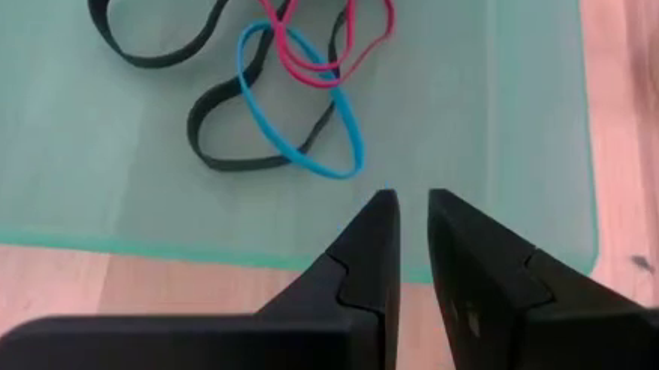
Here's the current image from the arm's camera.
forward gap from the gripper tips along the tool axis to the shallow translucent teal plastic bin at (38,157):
0.080 m
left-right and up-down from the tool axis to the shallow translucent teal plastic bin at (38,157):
left: 0.142 m, down: 0.025 m
